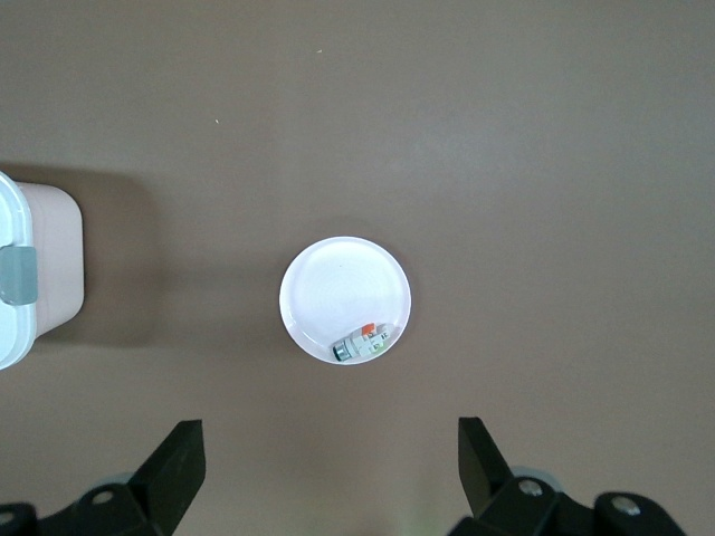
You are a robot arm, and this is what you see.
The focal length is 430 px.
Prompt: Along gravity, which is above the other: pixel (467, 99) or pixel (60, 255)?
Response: Pixel (60, 255)

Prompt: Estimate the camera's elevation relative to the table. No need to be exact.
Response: 0.61 metres

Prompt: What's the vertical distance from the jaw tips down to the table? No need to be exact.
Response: 0.46 metres

